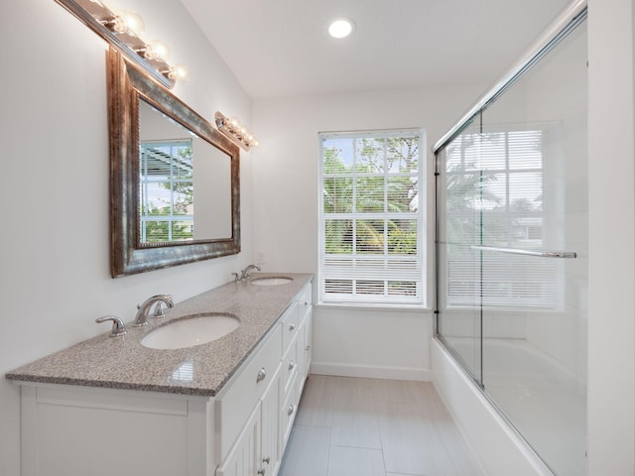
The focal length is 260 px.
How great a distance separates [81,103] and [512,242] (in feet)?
7.76

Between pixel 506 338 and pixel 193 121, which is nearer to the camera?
pixel 193 121

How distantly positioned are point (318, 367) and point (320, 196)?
62.8 inches

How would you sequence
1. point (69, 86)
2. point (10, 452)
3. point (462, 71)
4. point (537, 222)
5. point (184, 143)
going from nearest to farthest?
1. point (10, 452)
2. point (69, 86)
3. point (184, 143)
4. point (537, 222)
5. point (462, 71)

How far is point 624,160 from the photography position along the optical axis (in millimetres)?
688

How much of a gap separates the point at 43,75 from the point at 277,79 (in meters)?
1.69

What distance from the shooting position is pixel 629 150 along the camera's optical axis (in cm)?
67

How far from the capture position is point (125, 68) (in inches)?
41.1

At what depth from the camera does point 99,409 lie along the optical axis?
0.69 meters

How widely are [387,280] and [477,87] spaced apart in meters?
1.83

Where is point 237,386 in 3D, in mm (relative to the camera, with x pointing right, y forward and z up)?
(-242, 798, -449)

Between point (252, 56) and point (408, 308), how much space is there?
2.36 m

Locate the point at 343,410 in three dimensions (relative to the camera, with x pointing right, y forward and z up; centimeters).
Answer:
(19, 190, -124)

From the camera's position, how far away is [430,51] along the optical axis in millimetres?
1868

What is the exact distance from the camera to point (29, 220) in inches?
30.0

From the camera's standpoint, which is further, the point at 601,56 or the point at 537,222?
the point at 537,222

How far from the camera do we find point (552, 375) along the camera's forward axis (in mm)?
1756

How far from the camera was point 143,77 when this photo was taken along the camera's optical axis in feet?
3.74

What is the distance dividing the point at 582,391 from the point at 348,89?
266cm

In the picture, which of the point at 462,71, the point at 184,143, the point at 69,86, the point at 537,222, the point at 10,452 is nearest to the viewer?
the point at 10,452

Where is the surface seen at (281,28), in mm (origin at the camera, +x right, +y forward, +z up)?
(-226, 1643, 1307)

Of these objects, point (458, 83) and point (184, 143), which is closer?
point (184, 143)

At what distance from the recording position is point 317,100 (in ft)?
7.99
